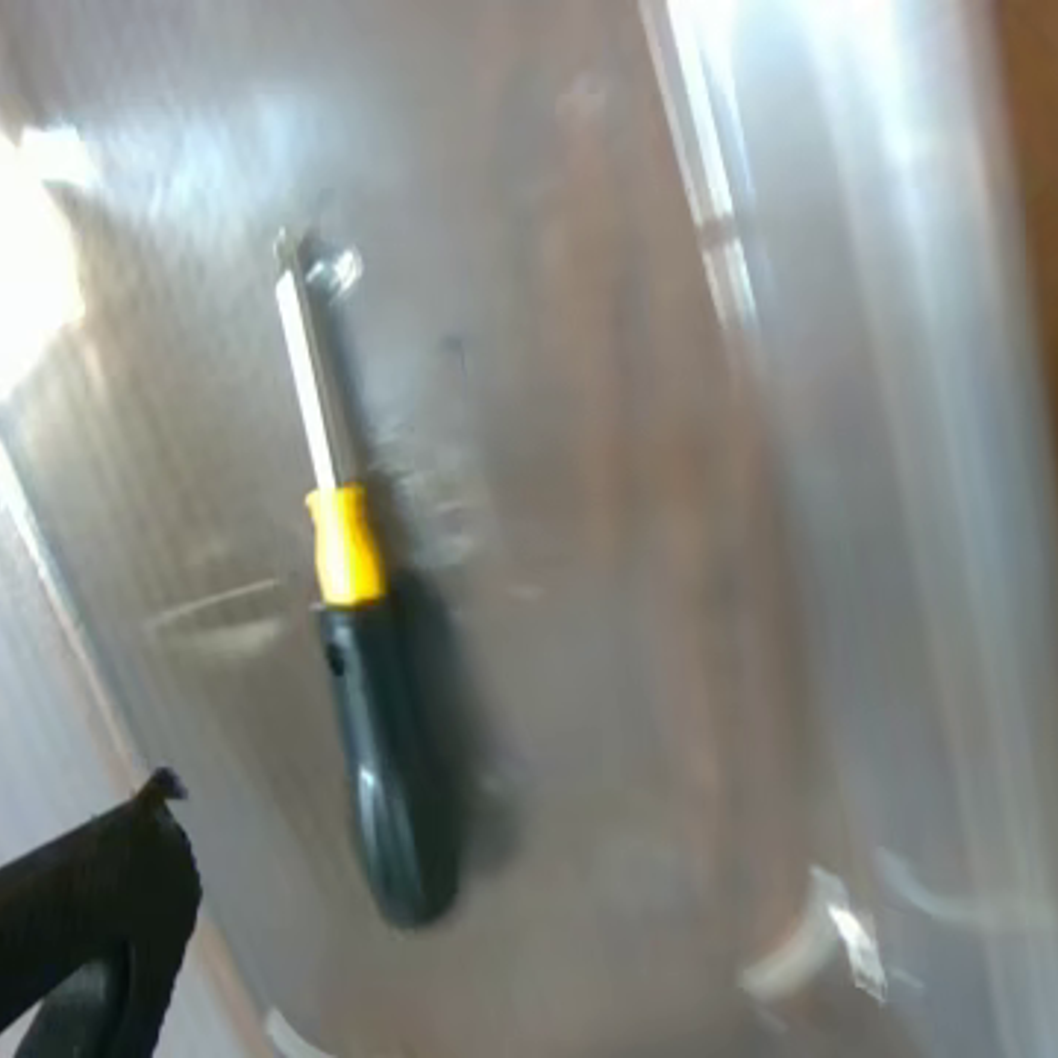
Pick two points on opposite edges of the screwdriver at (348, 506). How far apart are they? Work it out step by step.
Real size: about 15.5 cm
Edge pixels: (301, 239), (422, 925)
Apparent size = sqrt((422 - 301)^2 + (925 - 239)^2) = 697 px
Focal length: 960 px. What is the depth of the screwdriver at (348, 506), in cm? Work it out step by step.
Depth = focal length * real size / apparent size = 960 * 15.5 / 697 = 21.3 cm
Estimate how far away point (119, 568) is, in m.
0.21
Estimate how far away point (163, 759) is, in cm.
22.2
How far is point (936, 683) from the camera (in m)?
0.23
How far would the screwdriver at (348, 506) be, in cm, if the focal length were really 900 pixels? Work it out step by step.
Depth = focal length * real size / apparent size = 900 * 15.5 / 697 = 20.0 cm
